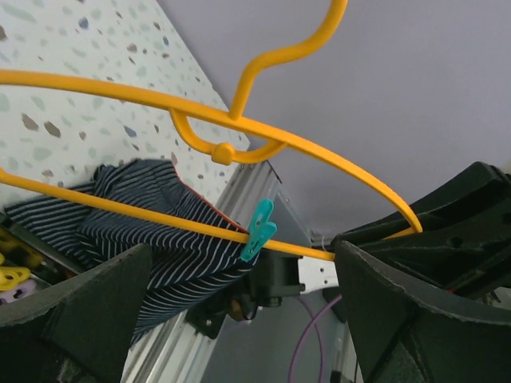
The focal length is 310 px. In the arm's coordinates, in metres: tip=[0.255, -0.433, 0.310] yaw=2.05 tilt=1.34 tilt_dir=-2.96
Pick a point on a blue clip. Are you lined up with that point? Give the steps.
Blue clip: pixel (261, 230)
Spot straight below the gripper: (32, 277)
Error right in the image: about 0.054 m
Error up in the image: about 0.022 m
Image right, in the arm's axes = (cos(yaw), sin(yaw)) = (cos(2.05), sin(2.05)) = (-0.461, 0.887)
Image up, in the arm's axes = (-sin(yaw), cos(yaw)) = (-0.887, -0.461)
Move = error right * image right + error up * image up = 0.054 * (-0.461, 0.887) + 0.022 * (-0.887, -0.461) = (-0.044, 0.038) m
Target = tip + move = (0.255, -0.433) + (-0.044, 0.038) = (0.211, -0.395) m
Distance to move = sqrt((-0.044)^2 + 0.038^2) = 0.058 m
Lined up (within 0.02 m)? 0.058 >= 0.02, so no
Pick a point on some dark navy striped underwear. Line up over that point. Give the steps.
Dark navy striped underwear: pixel (194, 265)
Spot straight below the gripper: (32, 277)
Error right in the image: about 0.065 m
Error up in the image: about 0.006 m
Image right, in the arm's axes = (cos(yaw), sin(yaw)) = (cos(2.05), sin(2.05)) = (-0.461, 0.887)
Image up, in the arm's axes = (-sin(yaw), cos(yaw)) = (-0.887, -0.461)
Move = error right * image right + error up * image up = 0.065 * (-0.461, 0.887) + 0.006 * (-0.887, -0.461) = (-0.035, 0.055) m
Target = tip + move = (0.255, -0.433) + (-0.035, 0.055) = (0.220, -0.378) m
Distance to move = sqrt((-0.035)^2 + 0.055^2) = 0.065 m
Lined up before the move (within 0.02 m)? 0.065 >= 0.02, so no
